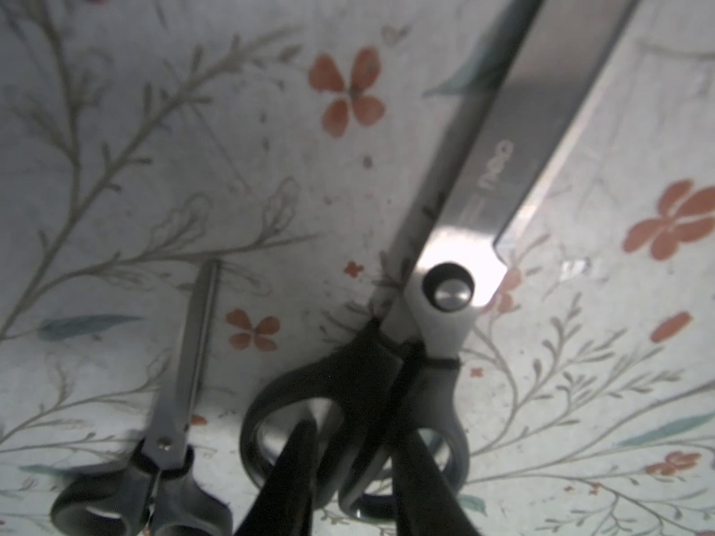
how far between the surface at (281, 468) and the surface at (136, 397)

5.0cm

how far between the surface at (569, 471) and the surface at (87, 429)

16.4cm

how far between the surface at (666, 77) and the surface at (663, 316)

5.1cm

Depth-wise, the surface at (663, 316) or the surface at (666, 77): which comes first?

the surface at (666, 77)

